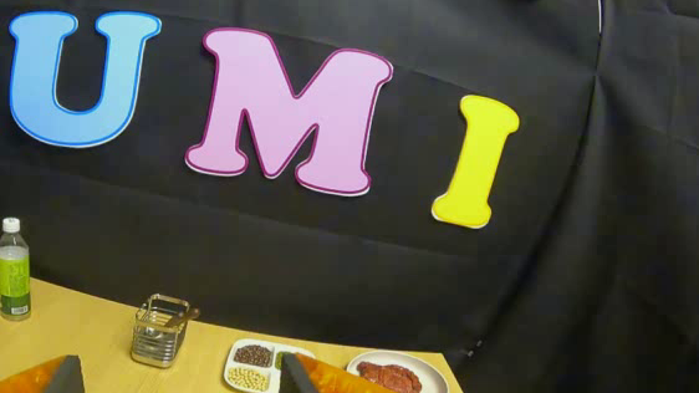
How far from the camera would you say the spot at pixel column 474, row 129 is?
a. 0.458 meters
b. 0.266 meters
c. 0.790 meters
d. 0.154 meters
c.
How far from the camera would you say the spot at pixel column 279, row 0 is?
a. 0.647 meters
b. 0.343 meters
a.
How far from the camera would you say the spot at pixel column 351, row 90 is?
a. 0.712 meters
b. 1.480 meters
a.
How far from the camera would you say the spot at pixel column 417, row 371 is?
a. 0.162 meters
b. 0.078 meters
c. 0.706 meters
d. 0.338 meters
c.
